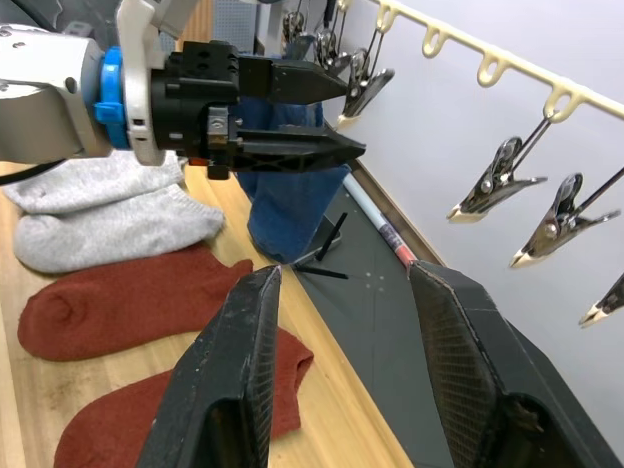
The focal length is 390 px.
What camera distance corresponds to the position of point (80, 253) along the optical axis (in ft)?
1.18

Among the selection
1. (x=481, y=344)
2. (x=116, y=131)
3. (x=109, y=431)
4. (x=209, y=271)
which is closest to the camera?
(x=481, y=344)

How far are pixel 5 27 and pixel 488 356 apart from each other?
0.24m

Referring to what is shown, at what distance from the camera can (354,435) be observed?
320 mm

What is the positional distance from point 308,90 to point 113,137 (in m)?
0.12

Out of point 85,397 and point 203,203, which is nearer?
point 85,397

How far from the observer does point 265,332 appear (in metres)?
0.08

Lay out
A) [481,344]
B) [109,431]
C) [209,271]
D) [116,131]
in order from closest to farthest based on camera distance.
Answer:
1. [481,344]
2. [116,131]
3. [109,431]
4. [209,271]

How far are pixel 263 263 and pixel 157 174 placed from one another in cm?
16.2

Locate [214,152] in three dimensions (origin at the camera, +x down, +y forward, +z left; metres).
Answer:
(-0.042, 0.200, 0.050)

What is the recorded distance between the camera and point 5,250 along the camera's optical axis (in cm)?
35.8

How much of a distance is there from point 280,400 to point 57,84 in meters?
0.27

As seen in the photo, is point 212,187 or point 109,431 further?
point 212,187

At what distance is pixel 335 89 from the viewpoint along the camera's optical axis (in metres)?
0.25

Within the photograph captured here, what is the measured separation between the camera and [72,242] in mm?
363

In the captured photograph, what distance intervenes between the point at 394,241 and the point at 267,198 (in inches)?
40.46

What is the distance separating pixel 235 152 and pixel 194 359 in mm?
154

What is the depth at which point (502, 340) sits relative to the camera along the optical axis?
0.06 meters

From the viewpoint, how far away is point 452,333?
73mm

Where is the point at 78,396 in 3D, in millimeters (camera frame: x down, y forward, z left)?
(124, 295, 178)

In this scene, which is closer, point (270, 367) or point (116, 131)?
point (270, 367)

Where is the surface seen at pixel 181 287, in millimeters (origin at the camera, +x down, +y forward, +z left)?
(51, 368, 123)

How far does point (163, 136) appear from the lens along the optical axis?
20.4cm
